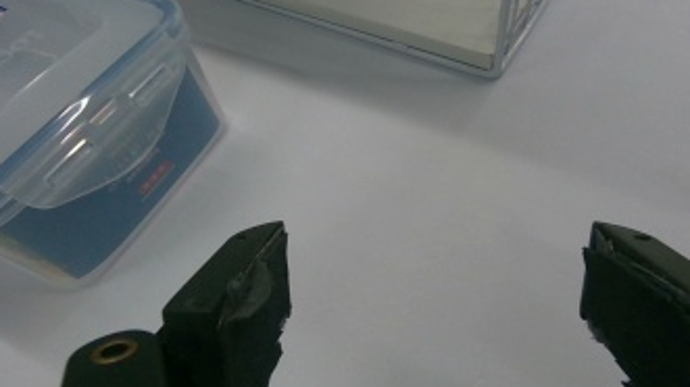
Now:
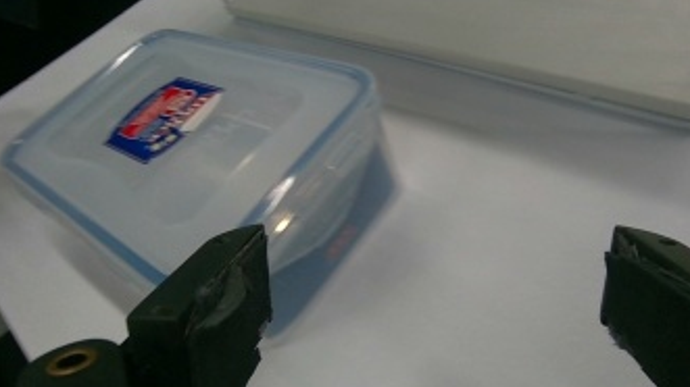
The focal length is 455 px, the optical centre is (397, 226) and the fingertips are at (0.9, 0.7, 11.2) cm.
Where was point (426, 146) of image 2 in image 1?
[253, 87]
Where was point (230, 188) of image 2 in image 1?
[9, 112]
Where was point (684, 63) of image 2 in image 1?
[482, 18]
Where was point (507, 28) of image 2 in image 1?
out of view
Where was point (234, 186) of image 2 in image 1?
[14, 110]
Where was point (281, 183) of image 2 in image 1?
[71, 108]
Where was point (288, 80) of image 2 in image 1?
[84, 3]
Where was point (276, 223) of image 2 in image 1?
[67, 149]
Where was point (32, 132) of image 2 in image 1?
out of view
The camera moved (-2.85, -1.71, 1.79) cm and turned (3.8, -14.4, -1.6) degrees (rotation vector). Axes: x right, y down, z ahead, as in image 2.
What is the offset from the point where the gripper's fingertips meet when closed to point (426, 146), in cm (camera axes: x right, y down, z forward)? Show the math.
In image 1: (253, 87)
Lens distortion: small
With the camera's turn undone = (253, 87) rotated by (-3.8, 14.4, 1.6) degrees = (377, 123)
Disparity in x = 377 − 426 = -49 px
Pixels from centre = 377 − 397 = -20 px
Depth = (focal length × move right − pixels from centre × move ahead) / disparity = (455 × (-2.85) − (-20) × 1.79) / (-49) = (-1296.75 − (-35.8)) / (-49) = -1260.95 / (-49) = 25.7 cm
Right of the camera = (x − centre x) × depth / focal length = (426 − 397) × 25.7 / 455 = 1.6 cm
Down from the camera = (y − centre y) × depth / focal length = (146 − 226) × 25.7 / 455 = -4.5 cm
Offset = (right, down, depth) − fingertips = (1.6, -4.5, 25.7) − (0.9, 0.7, 11.2) = (0.7, -5.2, 14.5) cm
Would closing now pinch that exact spot? no
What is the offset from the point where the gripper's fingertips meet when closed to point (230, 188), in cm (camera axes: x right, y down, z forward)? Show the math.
In image 1: (9, 112)
Lens distortion: small
With the camera's turn undone = (9, 112) rotated by (-3.8, 14.4, 1.6) degrees = (180, 151)
Disparity in x = 180 − 230 = -50 px
Pixels from centre = 180 − 397 = -217 px
Depth = (focal length × move right − pixels from centre × move ahead) / disparity = (455 × (-2.85) − (-217) × 1.79) / (-50) = (-1296.75 − (-388.43)) / (-50) = -908.32 / (-50) = 18.2 cm
Right of the camera = (x − centre x) × depth / focal length = (230 − 397) × 18.2 / 455 = -6.7 cm
Down from the camera = (y − centre y) × depth / focal length = (188 − 226) × 18.2 / 455 = -1.5 cm
Offset = (right, down, depth) − fingertips = (-6.7, -1.5, 18.2) − (0.9, 0.7, 11.2) = (-7.6, -2.2, 7.0) cm
Would closing now pinch that exact spot? no
